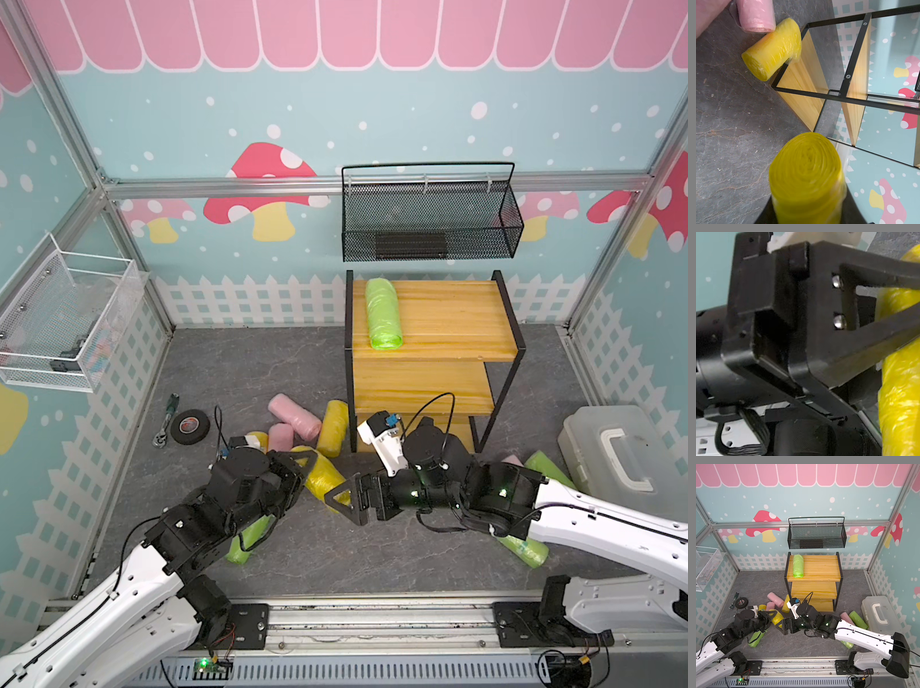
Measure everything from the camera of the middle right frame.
(1) In three-dimensional space, how far apart are point 880,246 and point 751,329?
Solution: 48.8 cm
(2) Find out if point 751,329 is farther than 7 cm from the camera
(yes/no)
Solution: yes
(3) Okay, point 799,322 versus point 880,246: which one's closer to the camera?
Solution: point 799,322
(4) Depth estimate for point 868,332, please.
Solution: 12.5 cm
(5) Between point 868,332 and point 799,322, how far is it?
Solution: 3.1 cm
(6) From where this photo was taken, how far away is point 771,307?
Solution: 12.8 cm
